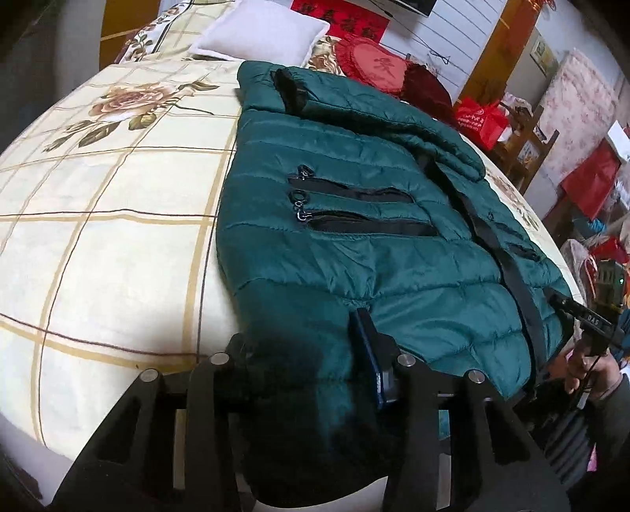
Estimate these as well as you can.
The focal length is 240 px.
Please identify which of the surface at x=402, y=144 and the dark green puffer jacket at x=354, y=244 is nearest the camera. the dark green puffer jacket at x=354, y=244
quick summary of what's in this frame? A dark green quilted garment with black zips lies on a bed with a cream checked cover, with black gripper jaws in the foreground and a hand holding a similar black device at the right.
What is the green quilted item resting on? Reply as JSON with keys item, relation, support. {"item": "green quilted garment", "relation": "on", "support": "bed"}
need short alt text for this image Black gripper jaws at the edge of a green puffer garment spread on a bed.
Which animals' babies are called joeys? Baby marsupials, such as kangaroos and koalas, are called joeys.
